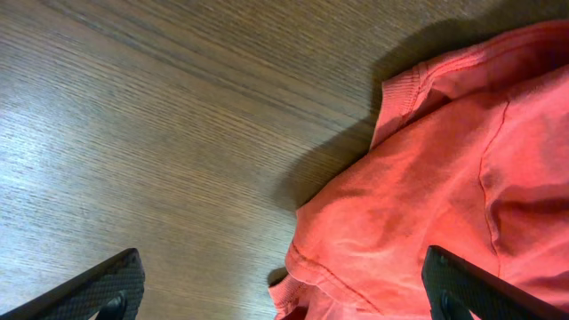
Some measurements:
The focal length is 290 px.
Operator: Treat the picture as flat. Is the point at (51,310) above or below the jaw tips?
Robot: Below.
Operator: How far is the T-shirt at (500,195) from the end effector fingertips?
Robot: 6.8 in.
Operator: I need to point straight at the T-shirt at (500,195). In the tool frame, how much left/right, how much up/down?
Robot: 5.7 in right, 1.2 in down.
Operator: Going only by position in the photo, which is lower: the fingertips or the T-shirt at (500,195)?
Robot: The fingertips.
